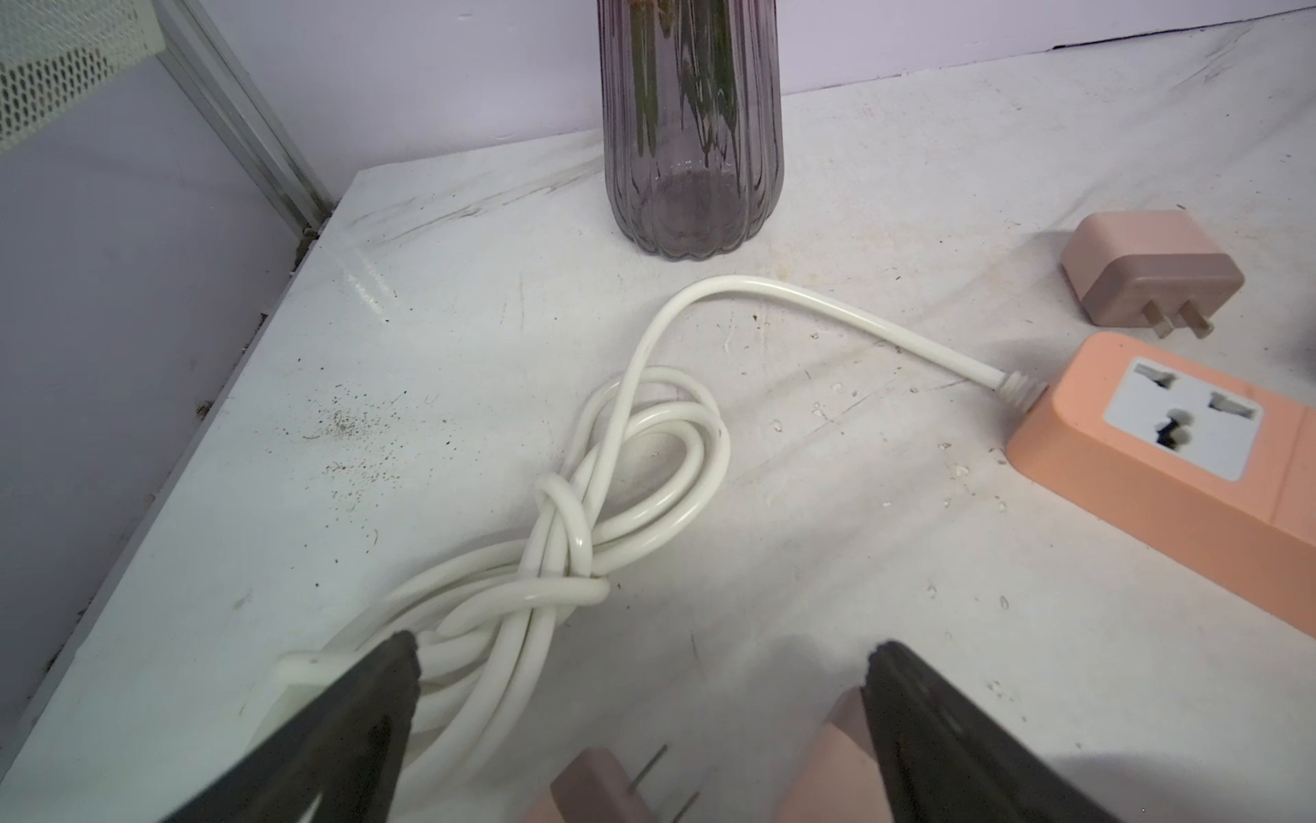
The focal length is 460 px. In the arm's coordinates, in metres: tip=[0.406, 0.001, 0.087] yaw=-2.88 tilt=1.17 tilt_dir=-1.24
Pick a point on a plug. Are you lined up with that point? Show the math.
Plug: pixel (598, 787)
Going straight down, the gripper lands at: (680, 721)
Offset right in the image ≈ -0.019 m
Offset up in the image ≈ -0.017 m
Image right, in the arm's axes = (cos(yaw), sin(yaw)) = (cos(-2.88), sin(-2.88)) = (-0.966, -0.259)
Image up, in the arm's axes = (-sin(yaw), cos(yaw)) = (0.259, -0.966)
Move = offset right × image right + offset up × image up = -0.019 × (-0.966, -0.259) + (-0.017) × (0.259, -0.966) = (0.014, 0.021) m
New position = tip + move = (0.406, 0.001) + (0.014, 0.021) = (0.420, 0.022) m
Distance to move = √(0.014² + 0.021²) = 0.025 m
Lined up (within 0.02 m)? 0.025 ≥ 0.02, so no
